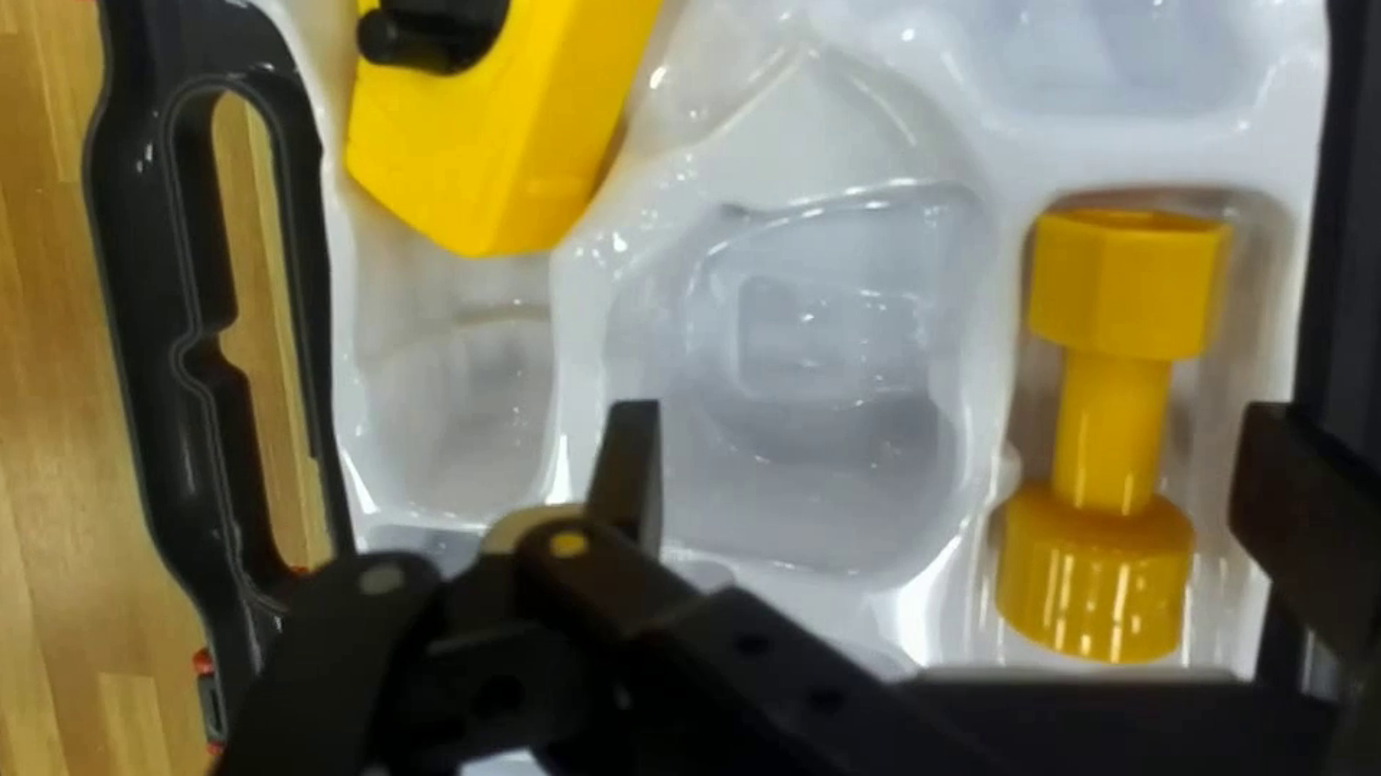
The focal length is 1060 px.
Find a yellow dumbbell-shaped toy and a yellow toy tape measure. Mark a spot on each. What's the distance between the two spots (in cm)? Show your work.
Yellow dumbbell-shaped toy: at (1113, 422), depth ≈ 15.0 cm
Yellow toy tape measure: at (556, 62), depth ≈ 16.5 cm
Difference in the image plane ≈ 9.9 cm
Depth difference = 16.5 − 15.0 = 1.5 cm
Total distance = √(difference in the image plane² + depth difference²) = √(9.9² + 1.5²) = 10.0 cm
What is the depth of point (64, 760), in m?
0.450
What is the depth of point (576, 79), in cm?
17.0
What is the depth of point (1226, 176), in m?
0.142
